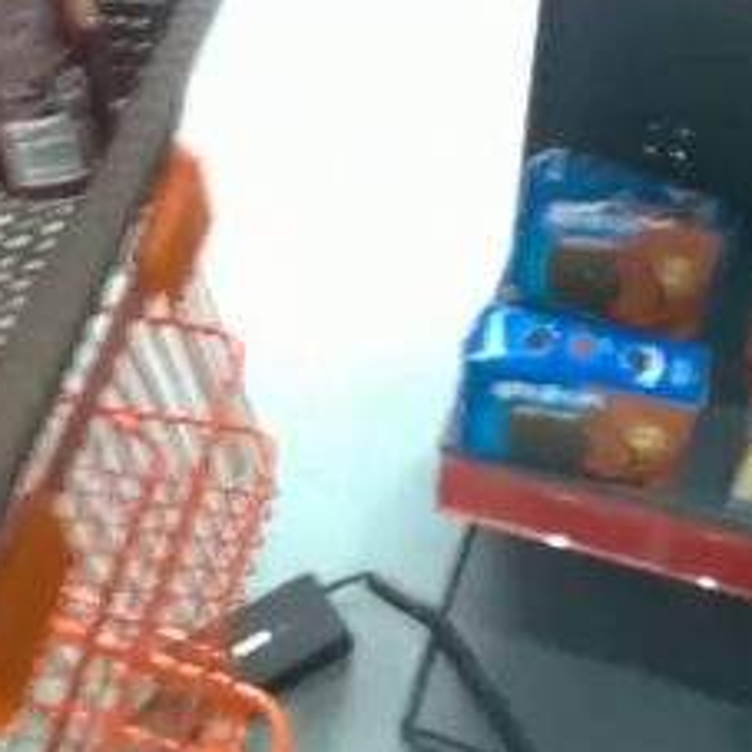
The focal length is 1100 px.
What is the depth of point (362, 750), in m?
1.04
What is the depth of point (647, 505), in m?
0.68
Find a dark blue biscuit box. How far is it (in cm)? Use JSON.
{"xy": [581, 392], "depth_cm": 63.3}
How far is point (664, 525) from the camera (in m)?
0.69
